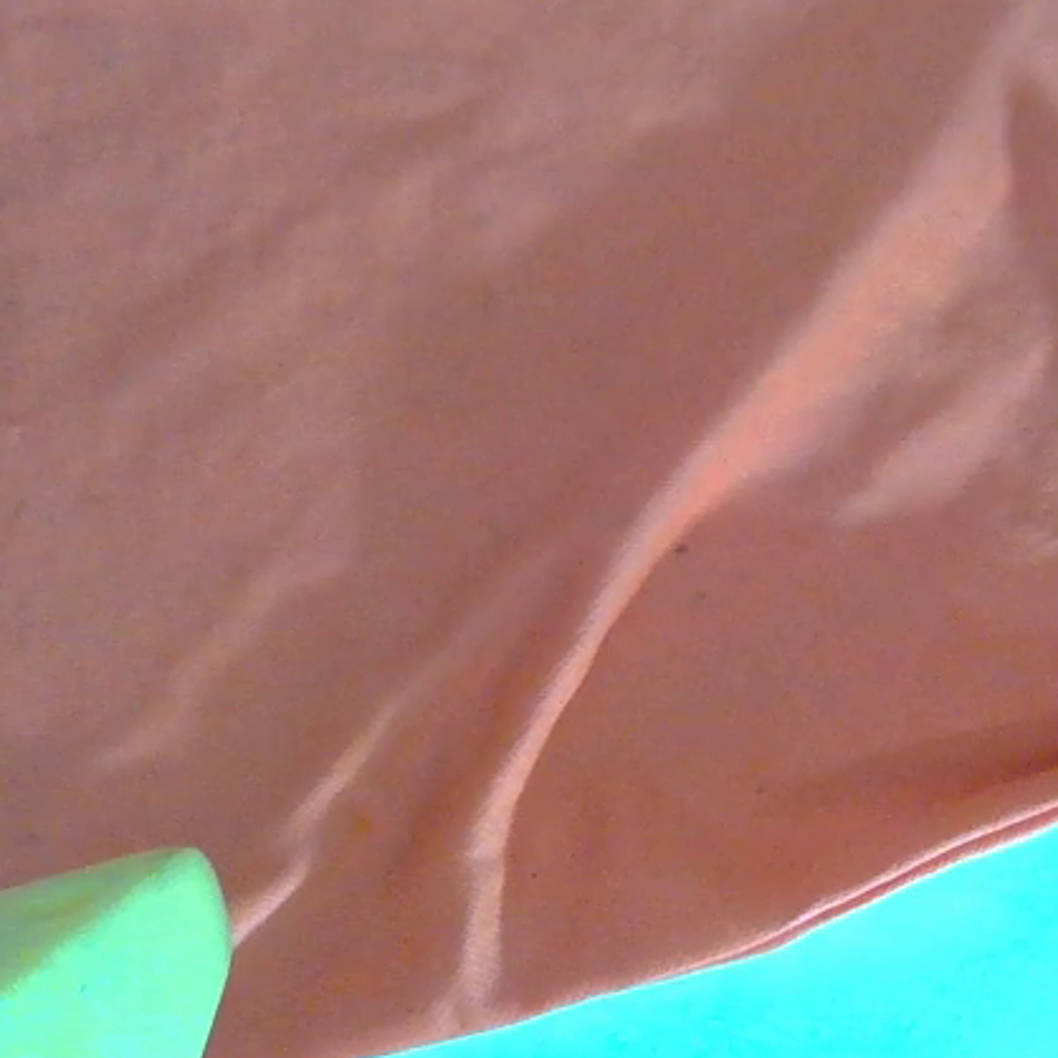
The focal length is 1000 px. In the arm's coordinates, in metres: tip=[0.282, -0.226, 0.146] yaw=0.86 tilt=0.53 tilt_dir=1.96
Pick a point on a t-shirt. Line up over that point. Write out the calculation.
T-shirt: at (618, 327)
Spot straight below the gripper: (534, 704)
Offset right in the image ≈ 0.020 m
Offset up in the image ≈ 0.083 m
Image right, in the arm's axes = (cos(yaw), sin(yaw)) = (cos(0.86), sin(0.86)) = (0.652, 0.758)
Image up, in the arm's axes = (-sin(yaw), cos(yaw)) = (-0.758, 0.652)
Move = offset right × image right + offset up × image up = 0.020 × (0.652, 0.758) + 0.083 × (-0.758, 0.652) = (-0.050, 0.069) m
New position = tip + move = (0.282, -0.226) + (-0.050, 0.069) = (0.232, -0.157) m
Distance to move = √((-0.050)² + 0.069²) = 0.085 m
Lined up before moving (within 0.02 m)? 0.085 ≥ 0.02, so no
